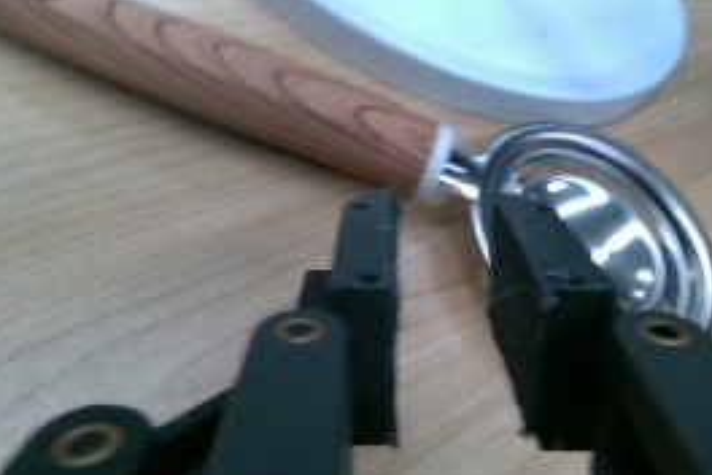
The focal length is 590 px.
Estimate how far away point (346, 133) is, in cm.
13.7
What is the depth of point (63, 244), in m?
0.116
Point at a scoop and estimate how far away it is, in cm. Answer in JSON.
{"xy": [225, 79], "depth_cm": 13.2}
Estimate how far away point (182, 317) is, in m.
0.116
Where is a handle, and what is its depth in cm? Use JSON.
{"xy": [165, 55], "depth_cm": 13.1}
